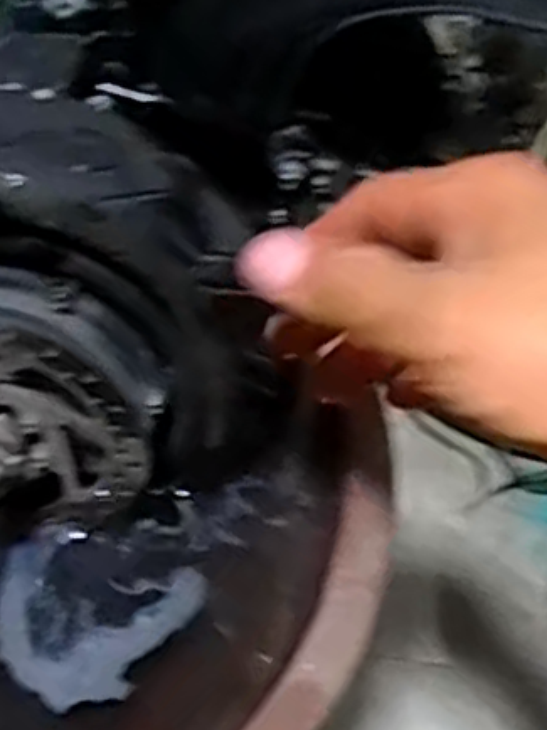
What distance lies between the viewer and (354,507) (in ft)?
1.434

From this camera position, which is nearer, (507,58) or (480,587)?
(480,587)

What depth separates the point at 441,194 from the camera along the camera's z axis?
30.6 cm

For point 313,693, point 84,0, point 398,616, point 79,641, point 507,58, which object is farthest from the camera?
point 507,58

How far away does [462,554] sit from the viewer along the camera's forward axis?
87.5 cm

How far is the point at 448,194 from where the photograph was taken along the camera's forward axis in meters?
0.305

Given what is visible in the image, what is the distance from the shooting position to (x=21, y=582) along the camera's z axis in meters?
0.463

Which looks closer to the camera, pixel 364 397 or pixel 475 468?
pixel 364 397

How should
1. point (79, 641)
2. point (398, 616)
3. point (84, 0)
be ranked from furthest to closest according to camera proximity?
1. point (398, 616)
2. point (84, 0)
3. point (79, 641)

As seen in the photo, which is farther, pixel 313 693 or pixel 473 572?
pixel 473 572

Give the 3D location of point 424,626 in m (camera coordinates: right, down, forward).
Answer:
(0.125, 0.216, 0.843)

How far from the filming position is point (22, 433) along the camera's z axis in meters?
0.435

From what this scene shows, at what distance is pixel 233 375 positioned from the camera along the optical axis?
452 mm

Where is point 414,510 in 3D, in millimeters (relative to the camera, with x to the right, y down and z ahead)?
(123, 127, 893)

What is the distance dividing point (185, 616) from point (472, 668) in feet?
1.421

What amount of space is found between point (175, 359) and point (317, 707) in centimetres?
15.6

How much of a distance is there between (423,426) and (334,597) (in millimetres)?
546

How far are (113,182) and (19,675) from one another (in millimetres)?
220

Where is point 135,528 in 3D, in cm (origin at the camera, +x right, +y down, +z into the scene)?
(-6.7, 8.0, 48.8)

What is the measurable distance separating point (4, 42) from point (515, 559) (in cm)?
58.6

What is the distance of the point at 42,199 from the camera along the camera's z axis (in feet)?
1.257

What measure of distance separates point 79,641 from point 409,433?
53.6 cm

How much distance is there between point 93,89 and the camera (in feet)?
1.768
